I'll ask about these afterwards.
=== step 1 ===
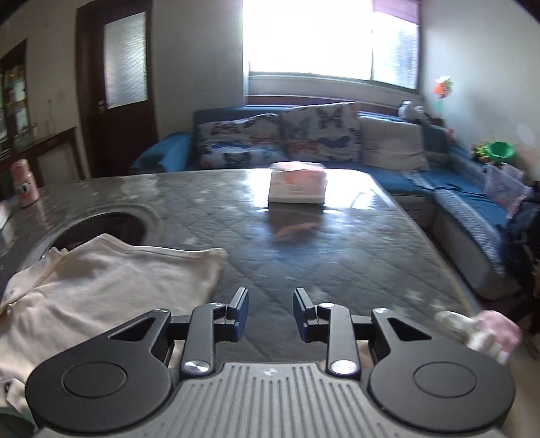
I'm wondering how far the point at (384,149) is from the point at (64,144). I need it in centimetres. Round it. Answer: 301
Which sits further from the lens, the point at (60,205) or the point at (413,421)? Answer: point at (60,205)
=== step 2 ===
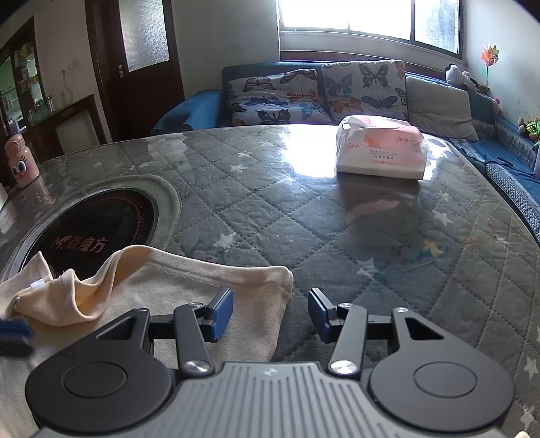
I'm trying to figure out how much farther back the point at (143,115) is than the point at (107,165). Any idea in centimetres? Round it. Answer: 159
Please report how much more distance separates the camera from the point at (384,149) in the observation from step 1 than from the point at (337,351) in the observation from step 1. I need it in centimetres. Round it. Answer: 172
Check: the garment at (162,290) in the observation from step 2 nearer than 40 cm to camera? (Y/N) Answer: Y
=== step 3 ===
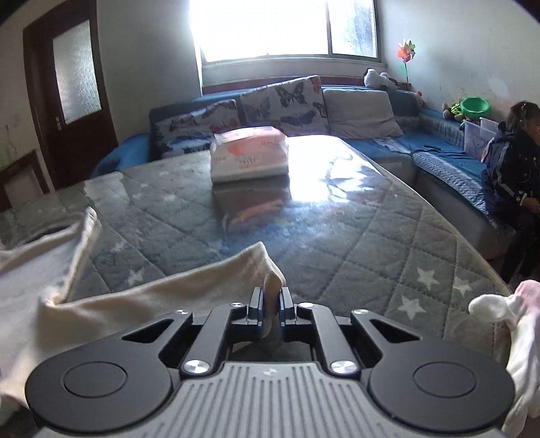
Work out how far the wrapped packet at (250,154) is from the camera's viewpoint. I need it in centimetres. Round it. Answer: 36
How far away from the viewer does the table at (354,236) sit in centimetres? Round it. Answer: 25
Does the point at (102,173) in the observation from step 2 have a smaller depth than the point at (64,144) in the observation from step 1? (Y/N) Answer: Y
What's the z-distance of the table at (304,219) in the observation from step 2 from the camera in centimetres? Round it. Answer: 25
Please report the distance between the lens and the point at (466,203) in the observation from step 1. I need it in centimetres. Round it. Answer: 126
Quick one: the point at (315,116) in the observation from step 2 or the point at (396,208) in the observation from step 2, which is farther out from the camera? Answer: point at (315,116) in the observation from step 2
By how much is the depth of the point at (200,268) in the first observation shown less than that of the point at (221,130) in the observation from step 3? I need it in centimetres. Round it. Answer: 130
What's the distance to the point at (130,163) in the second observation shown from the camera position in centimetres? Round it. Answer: 40
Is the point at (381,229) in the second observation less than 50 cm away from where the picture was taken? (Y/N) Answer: Y
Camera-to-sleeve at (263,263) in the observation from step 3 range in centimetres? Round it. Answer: 17
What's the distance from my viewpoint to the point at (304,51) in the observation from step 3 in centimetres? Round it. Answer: 221
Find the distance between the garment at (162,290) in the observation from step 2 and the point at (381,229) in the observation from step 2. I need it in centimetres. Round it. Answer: 20
